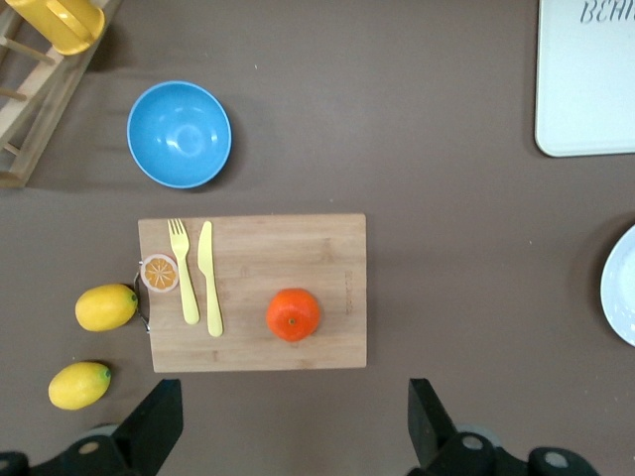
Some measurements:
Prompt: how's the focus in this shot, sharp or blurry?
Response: mostly sharp

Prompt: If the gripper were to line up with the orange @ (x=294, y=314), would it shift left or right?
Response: left

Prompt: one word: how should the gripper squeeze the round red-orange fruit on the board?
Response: gently

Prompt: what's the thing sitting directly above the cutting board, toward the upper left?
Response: a blue bowl

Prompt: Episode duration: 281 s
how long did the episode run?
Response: The episode ran for 281 s.

